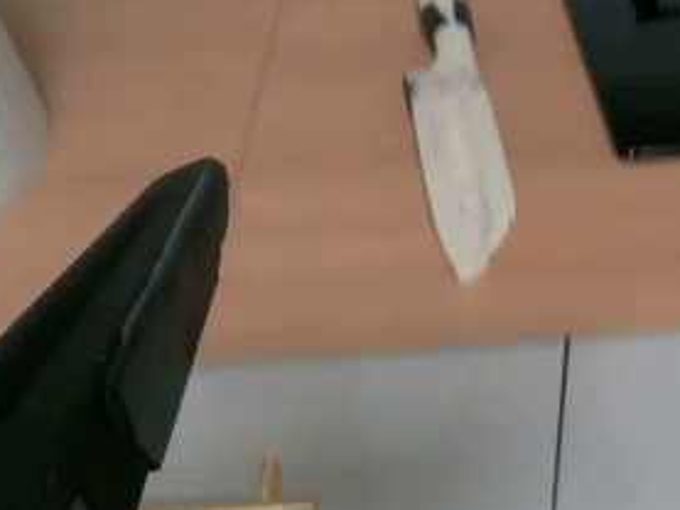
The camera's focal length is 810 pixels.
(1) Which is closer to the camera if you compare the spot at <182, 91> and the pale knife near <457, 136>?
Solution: pale knife near <457, 136>
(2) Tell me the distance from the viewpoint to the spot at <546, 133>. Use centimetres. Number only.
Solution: 43.0
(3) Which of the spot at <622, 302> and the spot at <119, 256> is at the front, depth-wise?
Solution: spot at <119, 256>
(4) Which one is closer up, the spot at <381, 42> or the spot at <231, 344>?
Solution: spot at <231, 344>
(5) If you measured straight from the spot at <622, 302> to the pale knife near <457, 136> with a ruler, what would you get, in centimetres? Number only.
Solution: 12.6
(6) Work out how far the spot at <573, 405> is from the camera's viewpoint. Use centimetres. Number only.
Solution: 40.6
